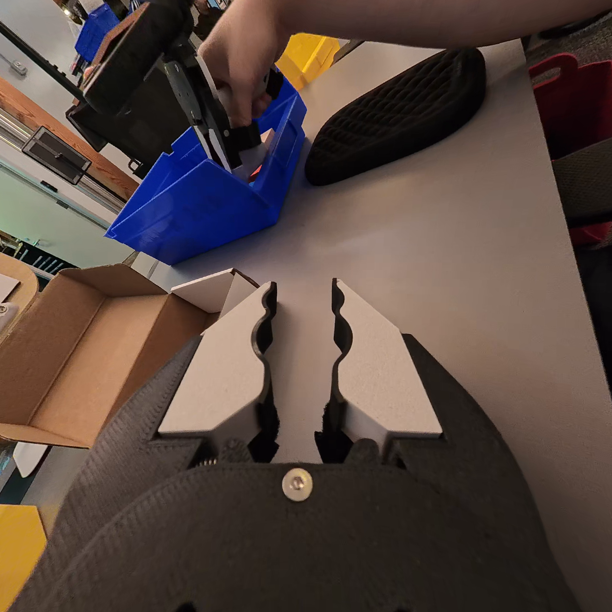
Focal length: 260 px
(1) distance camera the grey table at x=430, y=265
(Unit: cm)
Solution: 17.3 centimetres.
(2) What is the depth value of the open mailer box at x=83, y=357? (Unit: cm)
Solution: 26.4 centimetres.
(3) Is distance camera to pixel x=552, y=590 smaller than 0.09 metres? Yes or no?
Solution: Yes.
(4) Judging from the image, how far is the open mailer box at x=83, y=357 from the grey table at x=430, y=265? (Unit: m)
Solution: 0.336 metres.
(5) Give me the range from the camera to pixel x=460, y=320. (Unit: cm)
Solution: 14.6 centimetres.
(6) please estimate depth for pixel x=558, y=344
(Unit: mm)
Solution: 117 millimetres.
